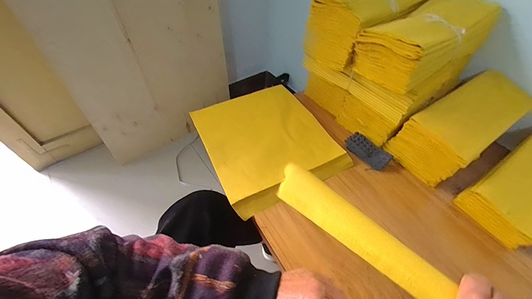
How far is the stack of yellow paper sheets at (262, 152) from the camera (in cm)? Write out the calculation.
Opposite edges: (231, 205), (344, 149)
Real size ≈ 32.1 cm
Size in the image = √((344 - 231)² + (205 - 149)²) = 126 px
Focal length ≈ 240 px
Distance = focal length × real size / size in the image = 240 × 32.1 / 126 = 61.1 cm
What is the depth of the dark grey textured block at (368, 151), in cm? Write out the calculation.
Opposite edges: (347, 137), (386, 165)
Real size ≈ 11.9 cm
Size in the image = √((386 - 347)² + (165 - 137)²) = 48 px
Distance = focal length × real size / size in the image = 240 × 11.9 / 48 = 59.5 cm
